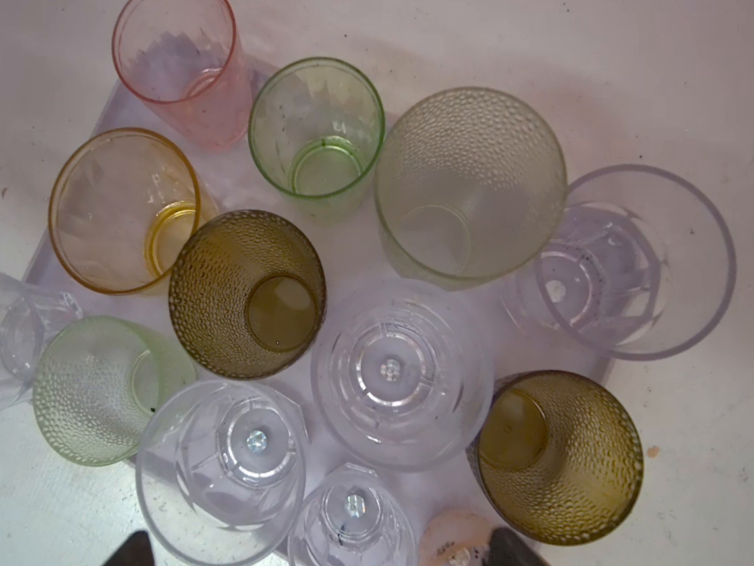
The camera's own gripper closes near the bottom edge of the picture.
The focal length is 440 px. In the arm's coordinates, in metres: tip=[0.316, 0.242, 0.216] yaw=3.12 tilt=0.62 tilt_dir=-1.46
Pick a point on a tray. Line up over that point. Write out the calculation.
Tray: at (433, 491)
Going straight down, the gripper lands at: (350, 434)
Error right in the picture: about 0.054 m
Error up in the picture: about -0.032 m
Picture right, in the arm's axes = (cos(yaw), sin(yaw)) = (cos(3.12), sin(3.12)) = (-1.000, 0.022)
Picture up, in the arm's axes = (-sin(yaw), cos(yaw)) = (-0.022, -1.000)
Move = error right * picture right + error up * picture up = 0.054 * (-1.000, 0.022) + (-0.032) * (-0.022, -1.000) = (-0.053, 0.033) m
Goal = tip + move = (0.316, 0.242) + (-0.053, 0.033) = (0.263, 0.275) m
Length of the move = sqrt((-0.053)^2 + 0.033^2) = 0.062 m
Lined up before moving (within 0.02 m)? 0.062 >= 0.02, so no
